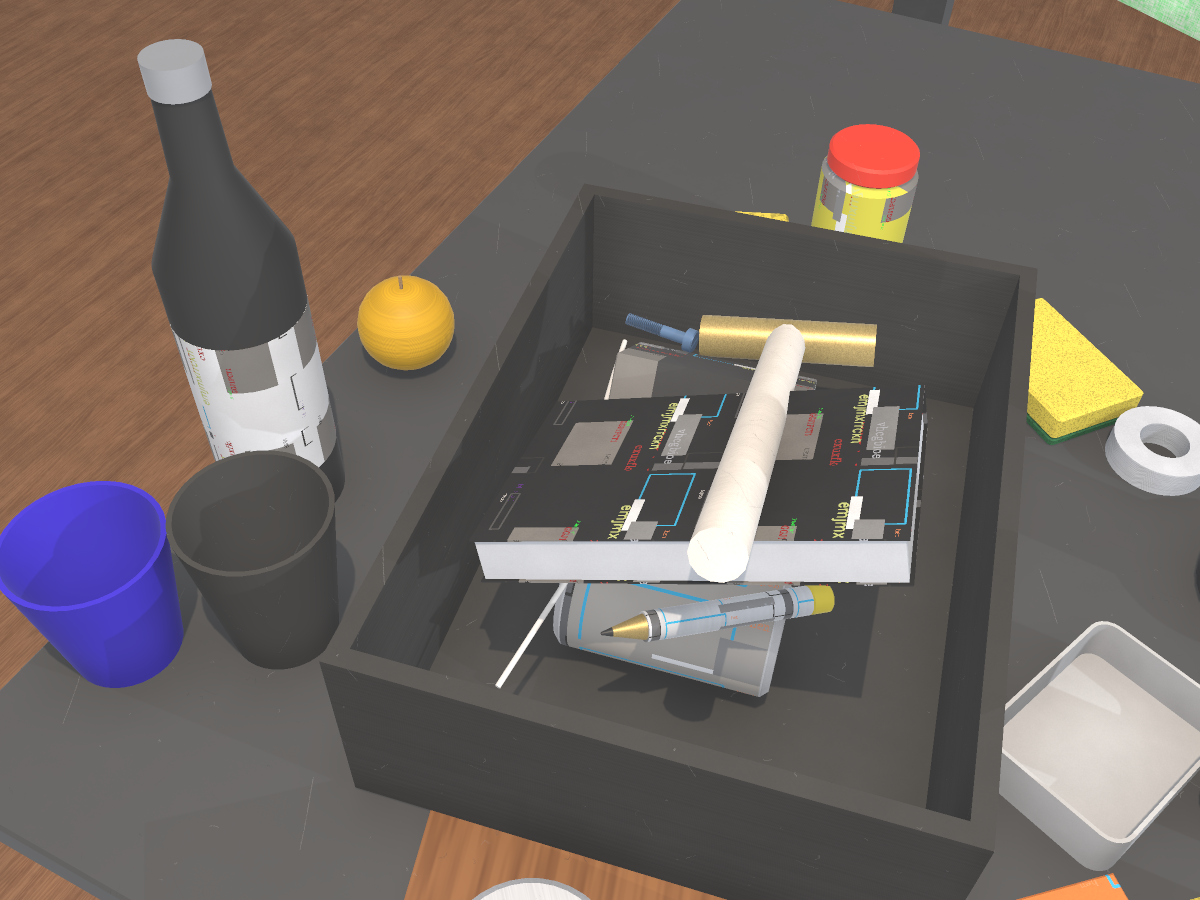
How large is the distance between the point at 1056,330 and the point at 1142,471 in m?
0.13

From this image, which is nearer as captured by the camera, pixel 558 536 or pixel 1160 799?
pixel 558 536

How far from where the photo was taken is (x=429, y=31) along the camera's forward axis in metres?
2.74

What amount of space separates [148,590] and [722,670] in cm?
30.4

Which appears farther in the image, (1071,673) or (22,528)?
(1071,673)

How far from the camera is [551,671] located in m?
0.66

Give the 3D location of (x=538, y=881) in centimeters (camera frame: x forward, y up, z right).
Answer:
(54.8, -20.3, -2.9)

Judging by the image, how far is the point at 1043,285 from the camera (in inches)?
36.16

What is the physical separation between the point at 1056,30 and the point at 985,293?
2395mm

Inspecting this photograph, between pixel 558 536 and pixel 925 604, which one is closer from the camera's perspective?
pixel 558 536

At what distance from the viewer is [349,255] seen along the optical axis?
84.66 inches

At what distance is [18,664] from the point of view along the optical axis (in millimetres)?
1538

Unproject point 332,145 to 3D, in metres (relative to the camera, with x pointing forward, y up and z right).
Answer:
(2.402, 0.628, -0.552)

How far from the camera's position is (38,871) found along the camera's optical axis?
4.420 feet

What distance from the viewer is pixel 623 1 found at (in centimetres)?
286.3

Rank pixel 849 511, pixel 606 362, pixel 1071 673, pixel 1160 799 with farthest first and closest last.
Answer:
pixel 606 362, pixel 1071 673, pixel 1160 799, pixel 849 511

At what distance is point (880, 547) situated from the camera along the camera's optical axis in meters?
0.51

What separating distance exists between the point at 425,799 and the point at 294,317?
0.27 m

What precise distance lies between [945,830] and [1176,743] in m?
0.24

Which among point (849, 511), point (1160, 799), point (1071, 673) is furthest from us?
point (1071, 673)

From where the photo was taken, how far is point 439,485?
605mm

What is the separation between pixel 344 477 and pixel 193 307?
18.6 cm

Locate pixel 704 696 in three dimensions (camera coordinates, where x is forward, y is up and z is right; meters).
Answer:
(0.653, -0.138, 0.059)
